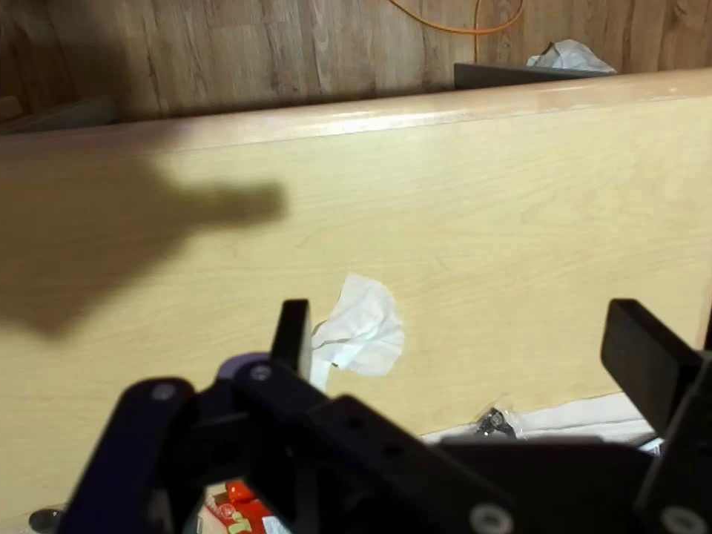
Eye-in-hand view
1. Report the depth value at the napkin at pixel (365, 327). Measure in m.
0.605 m
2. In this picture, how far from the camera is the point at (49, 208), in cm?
50.3 cm
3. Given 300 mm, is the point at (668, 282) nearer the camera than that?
no
